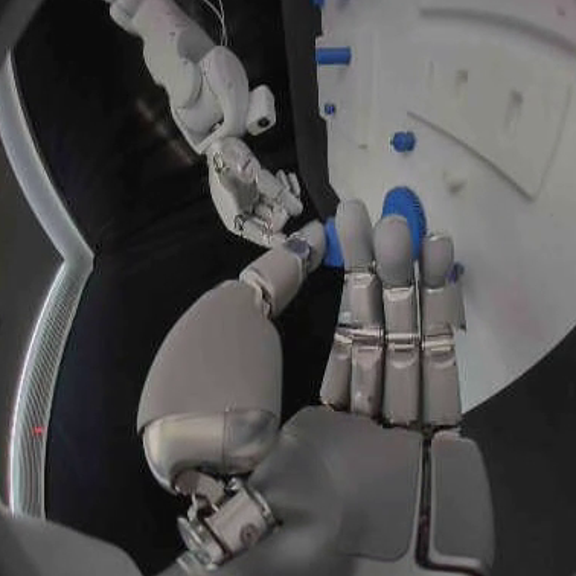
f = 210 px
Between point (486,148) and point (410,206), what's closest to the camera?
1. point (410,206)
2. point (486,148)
2
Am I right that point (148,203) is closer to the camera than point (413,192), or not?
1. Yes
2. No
2
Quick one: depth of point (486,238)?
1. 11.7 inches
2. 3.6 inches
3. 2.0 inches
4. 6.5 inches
2
